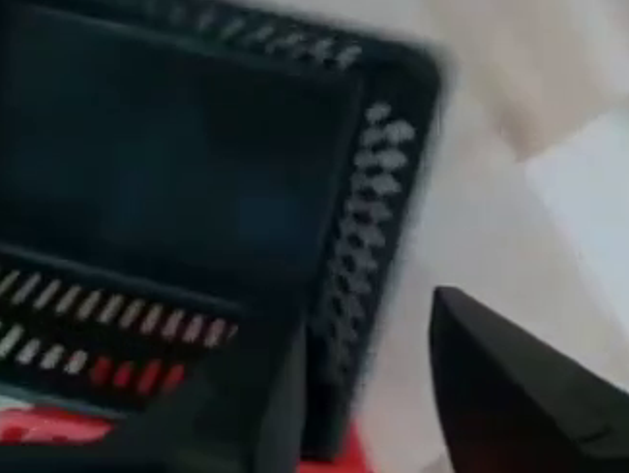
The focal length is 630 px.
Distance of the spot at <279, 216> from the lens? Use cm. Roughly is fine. 20 centimeters.
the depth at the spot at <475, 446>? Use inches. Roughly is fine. Depth: 3 inches.
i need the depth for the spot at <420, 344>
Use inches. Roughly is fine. I'd estimate 8 inches.
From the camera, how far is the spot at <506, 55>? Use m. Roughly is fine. Approximately 0.18 meters.
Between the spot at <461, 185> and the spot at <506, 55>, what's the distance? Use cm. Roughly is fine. Approximately 4 centimeters.
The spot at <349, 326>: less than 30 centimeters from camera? yes
